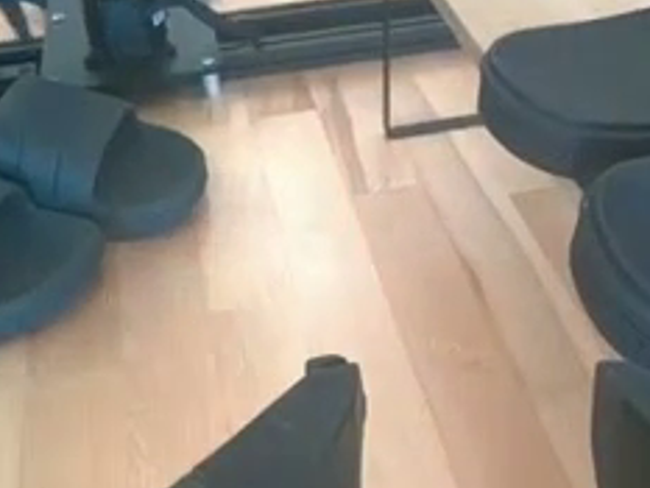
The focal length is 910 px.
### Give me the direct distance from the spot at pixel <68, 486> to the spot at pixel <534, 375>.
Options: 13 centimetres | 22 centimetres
22 centimetres

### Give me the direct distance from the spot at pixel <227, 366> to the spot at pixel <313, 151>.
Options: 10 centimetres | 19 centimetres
19 centimetres

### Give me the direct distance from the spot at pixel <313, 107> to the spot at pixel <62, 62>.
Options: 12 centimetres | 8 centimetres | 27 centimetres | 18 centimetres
18 centimetres

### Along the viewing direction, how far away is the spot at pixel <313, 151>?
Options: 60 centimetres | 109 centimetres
60 centimetres

